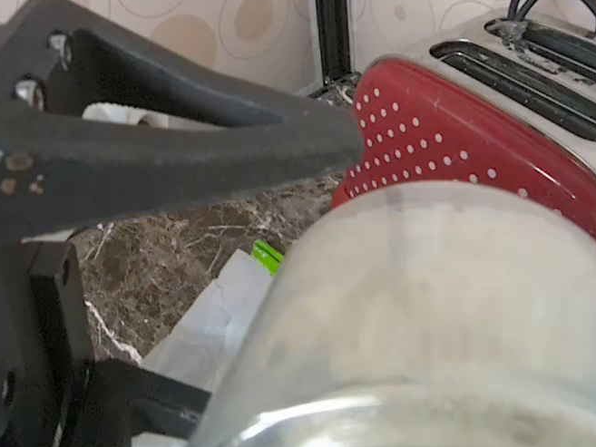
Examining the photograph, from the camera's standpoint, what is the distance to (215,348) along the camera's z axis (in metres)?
0.236

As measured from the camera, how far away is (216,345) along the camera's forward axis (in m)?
0.237

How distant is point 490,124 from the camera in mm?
452

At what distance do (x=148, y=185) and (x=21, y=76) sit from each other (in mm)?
31

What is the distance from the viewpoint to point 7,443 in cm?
15.2

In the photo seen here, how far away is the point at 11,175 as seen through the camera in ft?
0.302

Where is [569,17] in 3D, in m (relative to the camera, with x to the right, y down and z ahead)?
(0.216, -0.161, 0.543)

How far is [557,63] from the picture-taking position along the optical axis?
0.497 meters

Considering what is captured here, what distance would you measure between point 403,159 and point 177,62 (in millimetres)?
407

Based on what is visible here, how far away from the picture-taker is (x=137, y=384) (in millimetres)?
201

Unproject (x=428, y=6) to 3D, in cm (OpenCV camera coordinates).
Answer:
(13.6, -22.3, 69.0)

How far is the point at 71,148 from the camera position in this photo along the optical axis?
9.6 cm

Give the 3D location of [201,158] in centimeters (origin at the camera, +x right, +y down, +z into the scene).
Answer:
(-1.8, -1.1, 10.8)

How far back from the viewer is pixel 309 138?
0.397 feet
